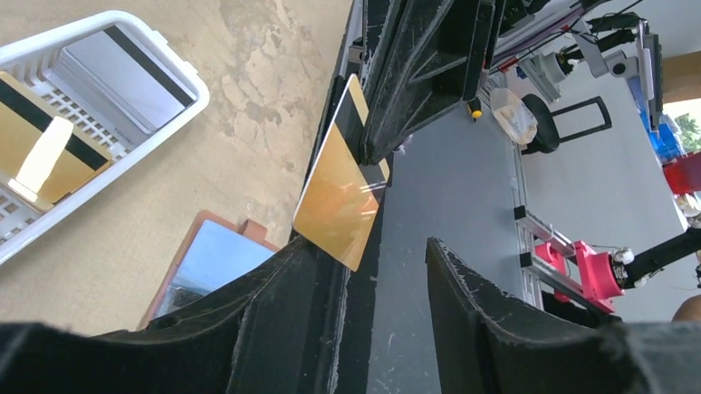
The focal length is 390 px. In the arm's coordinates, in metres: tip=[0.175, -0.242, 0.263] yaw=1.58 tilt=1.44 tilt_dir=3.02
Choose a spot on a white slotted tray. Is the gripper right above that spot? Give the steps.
White slotted tray: at (27, 56)
Going straight down, the gripper lands at: (352, 250)
Offset right in the image ≈ -0.143 m
Offset up in the image ≈ 0.162 m
Image right, in the arm's axes = (cos(yaw), sin(yaw)) = (cos(1.58), sin(1.58)) = (-0.009, 1.000)
Image up, in the arm's axes = (-sin(yaw), cos(yaw)) = (-1.000, -0.009)
Move = offset right × image right + offset up × image up = -0.143 × (-0.009, 1.000) + 0.162 × (-1.000, -0.009) = (-0.161, -0.144) m
Target = tip + move = (0.175, -0.242) + (-0.161, -0.144) = (0.014, -0.386) m
Length of the move = √((-0.161)² + (-0.144)²) = 0.216 m
Lined up (within 0.02 m)? 0.216 ≥ 0.02, so no
